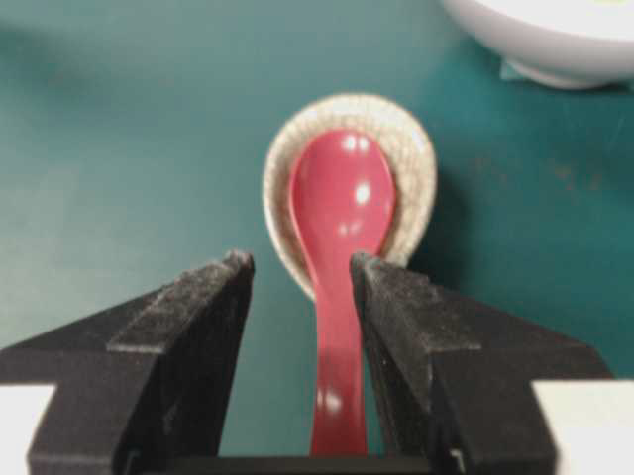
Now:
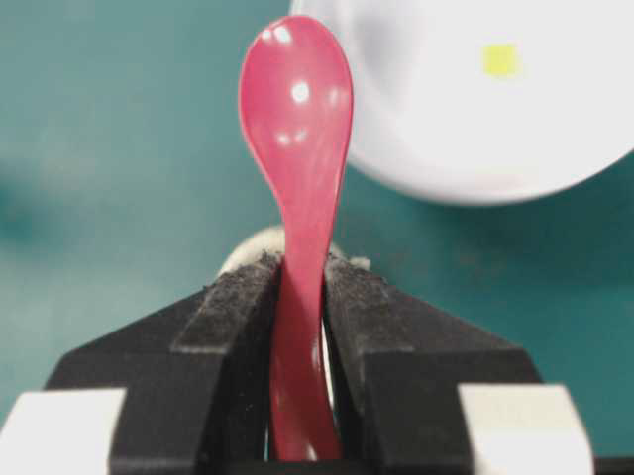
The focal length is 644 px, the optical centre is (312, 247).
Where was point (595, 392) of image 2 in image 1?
out of view
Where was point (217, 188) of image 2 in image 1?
[290, 86]
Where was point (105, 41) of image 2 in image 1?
out of view
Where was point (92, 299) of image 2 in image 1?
[136, 175]
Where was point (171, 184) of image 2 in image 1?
[243, 78]
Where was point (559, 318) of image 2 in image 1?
out of view
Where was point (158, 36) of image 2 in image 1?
out of view
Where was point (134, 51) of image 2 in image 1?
out of view
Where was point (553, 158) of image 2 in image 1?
out of view
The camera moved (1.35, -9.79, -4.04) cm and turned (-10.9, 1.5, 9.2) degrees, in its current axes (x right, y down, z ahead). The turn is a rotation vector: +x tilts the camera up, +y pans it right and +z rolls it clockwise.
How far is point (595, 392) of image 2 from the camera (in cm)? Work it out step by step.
Match in image 1: out of view, so can't triangulate
Estimated depth ~ 27.2 cm
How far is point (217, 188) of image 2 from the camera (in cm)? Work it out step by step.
Match in image 1: (290, 86)
Lens distortion: small
Without the rotation = (290, 86) rotated by (10.9, -1.5, -9.2) degrees = (233, -45)
Shift in y = -45 - 188 = -233 px
Pixels from centre = -45 - 247 = -292 px
Depth = (focal length * move down - pixels from centre * move ahead) / shift = (644 * (-9.79) - (-292) * (-4.04)) / (-233) = (-6304.76 - 1179.68) / (-233) = -7484.44 / (-233) = 32.1 cm
